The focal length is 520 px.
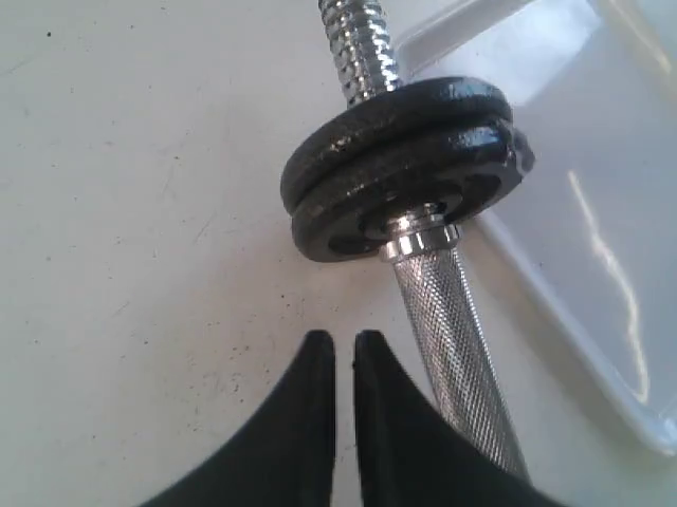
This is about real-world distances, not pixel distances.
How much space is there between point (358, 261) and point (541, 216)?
0.356ft

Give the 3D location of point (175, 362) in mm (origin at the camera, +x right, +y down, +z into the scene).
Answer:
(-61, 50, 196)

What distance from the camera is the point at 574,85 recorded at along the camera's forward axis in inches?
12.10

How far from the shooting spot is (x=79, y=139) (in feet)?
0.711

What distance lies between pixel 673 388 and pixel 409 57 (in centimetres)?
22.2

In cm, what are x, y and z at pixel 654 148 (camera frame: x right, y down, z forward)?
(19.2, -4.9, 31.8)

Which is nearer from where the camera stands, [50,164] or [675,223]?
[50,164]

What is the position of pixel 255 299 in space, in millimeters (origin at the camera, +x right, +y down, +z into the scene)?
(-34, 29, 216)

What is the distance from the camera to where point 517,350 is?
0.819 ft

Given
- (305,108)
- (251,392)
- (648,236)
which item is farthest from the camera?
(648,236)

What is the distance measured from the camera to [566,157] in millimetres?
289

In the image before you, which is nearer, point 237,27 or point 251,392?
point 251,392

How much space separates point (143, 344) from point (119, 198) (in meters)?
0.061

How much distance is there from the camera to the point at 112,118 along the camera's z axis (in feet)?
0.733

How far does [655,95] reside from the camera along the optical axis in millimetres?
331

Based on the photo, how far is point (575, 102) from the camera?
0.996ft

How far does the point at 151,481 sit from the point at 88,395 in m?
0.038

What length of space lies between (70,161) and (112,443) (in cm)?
11.1

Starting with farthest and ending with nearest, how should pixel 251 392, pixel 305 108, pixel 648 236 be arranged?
1. pixel 648 236
2. pixel 305 108
3. pixel 251 392

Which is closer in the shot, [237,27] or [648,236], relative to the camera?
[237,27]

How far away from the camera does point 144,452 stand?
0.185 meters

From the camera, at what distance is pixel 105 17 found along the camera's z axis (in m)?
0.235

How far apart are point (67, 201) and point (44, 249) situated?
0.021 meters
